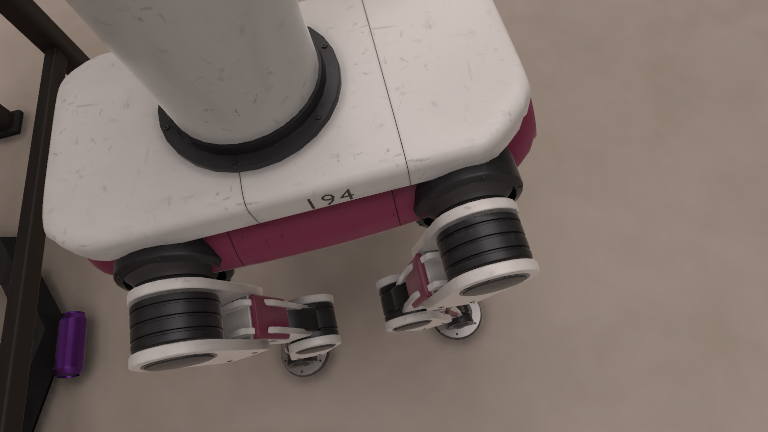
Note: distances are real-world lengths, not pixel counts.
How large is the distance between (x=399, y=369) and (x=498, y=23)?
0.646m

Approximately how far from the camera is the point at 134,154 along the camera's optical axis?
0.481 meters

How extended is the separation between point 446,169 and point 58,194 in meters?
0.393

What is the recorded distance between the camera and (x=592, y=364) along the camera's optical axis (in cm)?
85.3

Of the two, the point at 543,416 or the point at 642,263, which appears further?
the point at 642,263

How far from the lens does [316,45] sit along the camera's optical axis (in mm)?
482

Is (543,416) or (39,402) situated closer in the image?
(543,416)

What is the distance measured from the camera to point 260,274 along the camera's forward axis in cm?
101.5

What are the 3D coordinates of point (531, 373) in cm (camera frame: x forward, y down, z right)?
(86.0, 29.0, 27.2)

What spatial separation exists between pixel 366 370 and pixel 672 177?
0.750m

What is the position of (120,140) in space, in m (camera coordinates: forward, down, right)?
(0.492, -0.080, -0.278)

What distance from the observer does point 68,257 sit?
3.602ft

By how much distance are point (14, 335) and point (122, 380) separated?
9.18 inches

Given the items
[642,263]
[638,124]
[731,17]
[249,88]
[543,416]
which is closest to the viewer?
[249,88]

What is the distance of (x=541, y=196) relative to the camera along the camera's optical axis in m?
1.004

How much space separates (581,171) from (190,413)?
0.947 metres

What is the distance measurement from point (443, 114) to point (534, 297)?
583 millimetres

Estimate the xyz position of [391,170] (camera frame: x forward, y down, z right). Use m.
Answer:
(0.446, -0.043, 0.007)

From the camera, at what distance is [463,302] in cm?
54.5

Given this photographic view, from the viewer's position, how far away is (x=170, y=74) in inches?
14.04

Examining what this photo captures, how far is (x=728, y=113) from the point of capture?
40.44 inches

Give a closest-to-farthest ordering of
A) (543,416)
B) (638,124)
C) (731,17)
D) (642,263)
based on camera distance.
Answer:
(543,416) → (642,263) → (638,124) → (731,17)
